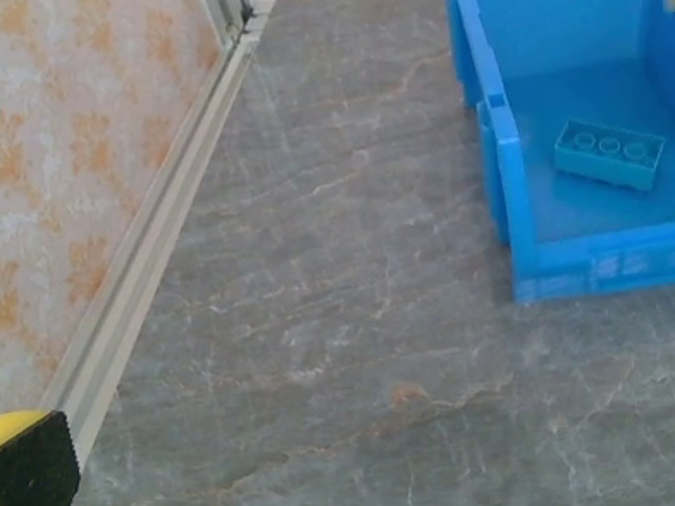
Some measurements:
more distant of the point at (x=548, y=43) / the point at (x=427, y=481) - the point at (x=548, y=43)
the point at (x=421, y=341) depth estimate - 39.1 cm
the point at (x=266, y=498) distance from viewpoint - 35.5 cm
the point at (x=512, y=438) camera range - 34.4 cm
